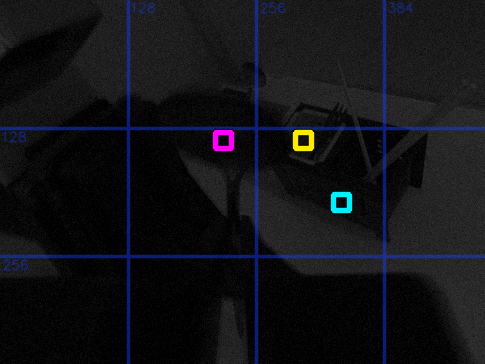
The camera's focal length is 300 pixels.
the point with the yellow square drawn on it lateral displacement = Right by 11 cm.
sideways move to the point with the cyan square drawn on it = Right by 14 cm.
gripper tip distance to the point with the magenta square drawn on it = 5 cm.
